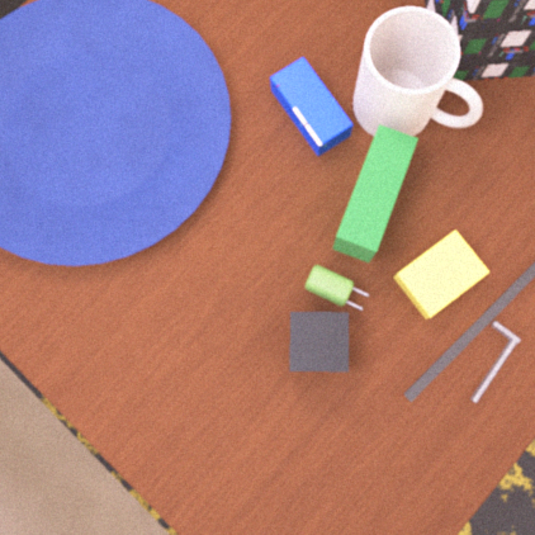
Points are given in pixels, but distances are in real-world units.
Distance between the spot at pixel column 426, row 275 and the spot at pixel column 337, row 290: 3.0 inches
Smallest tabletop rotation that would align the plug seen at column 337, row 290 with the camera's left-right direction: 26°
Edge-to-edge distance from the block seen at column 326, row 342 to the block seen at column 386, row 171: 2.1 inches
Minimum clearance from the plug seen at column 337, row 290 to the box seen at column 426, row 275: 1.2 inches
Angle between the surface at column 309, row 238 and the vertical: 90°
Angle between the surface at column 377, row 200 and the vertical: 90°
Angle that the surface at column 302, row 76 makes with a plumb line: 90°
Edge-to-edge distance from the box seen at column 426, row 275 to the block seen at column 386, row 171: 1.0 inches
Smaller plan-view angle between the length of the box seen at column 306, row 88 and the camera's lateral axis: 57°
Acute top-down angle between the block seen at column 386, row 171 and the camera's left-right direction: 68°
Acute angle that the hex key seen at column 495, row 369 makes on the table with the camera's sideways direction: 52°
